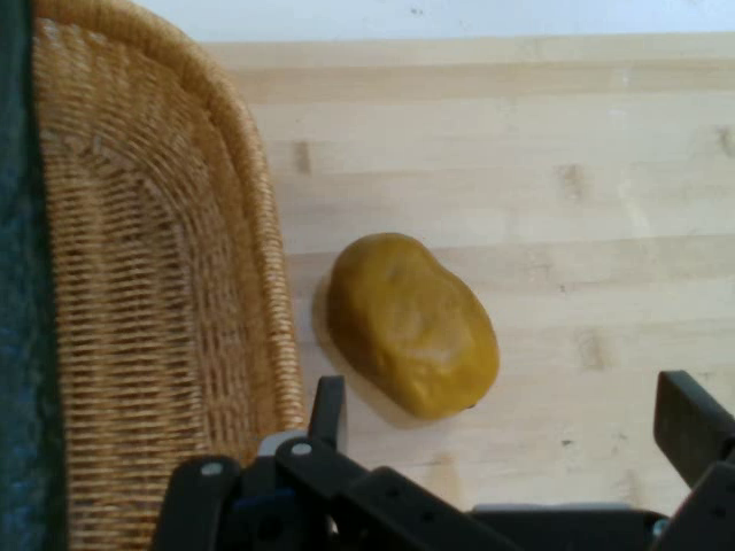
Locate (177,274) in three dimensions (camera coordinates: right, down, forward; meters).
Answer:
(-0.095, 0.000, 0.347)

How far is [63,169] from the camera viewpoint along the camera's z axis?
0.369 metres

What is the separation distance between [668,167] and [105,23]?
0.307m

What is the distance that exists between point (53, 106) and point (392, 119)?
183 millimetres

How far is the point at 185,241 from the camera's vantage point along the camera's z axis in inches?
13.98

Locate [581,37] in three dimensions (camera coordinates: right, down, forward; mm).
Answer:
(131, -147, 432)

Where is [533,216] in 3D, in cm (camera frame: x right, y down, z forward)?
(9.0, -3.2, 38.0)

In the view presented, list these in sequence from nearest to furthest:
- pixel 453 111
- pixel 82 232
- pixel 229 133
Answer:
pixel 229 133, pixel 82 232, pixel 453 111

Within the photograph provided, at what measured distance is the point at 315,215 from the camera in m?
0.373

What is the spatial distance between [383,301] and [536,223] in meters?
0.121

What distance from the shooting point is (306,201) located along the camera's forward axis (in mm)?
376

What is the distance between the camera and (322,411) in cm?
15.0

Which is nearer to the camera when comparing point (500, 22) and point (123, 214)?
point (123, 214)

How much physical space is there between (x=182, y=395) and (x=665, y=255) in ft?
0.849

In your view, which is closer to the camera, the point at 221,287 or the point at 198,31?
the point at 221,287

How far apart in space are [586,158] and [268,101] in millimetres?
184

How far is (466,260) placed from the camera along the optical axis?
0.367 m

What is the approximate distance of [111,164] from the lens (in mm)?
370

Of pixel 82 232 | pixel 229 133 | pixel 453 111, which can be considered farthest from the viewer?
pixel 453 111

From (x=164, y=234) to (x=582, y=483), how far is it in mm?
237

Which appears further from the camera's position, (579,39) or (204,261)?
(579,39)

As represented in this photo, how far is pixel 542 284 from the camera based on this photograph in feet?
1.194

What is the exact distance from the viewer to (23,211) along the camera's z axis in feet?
0.976
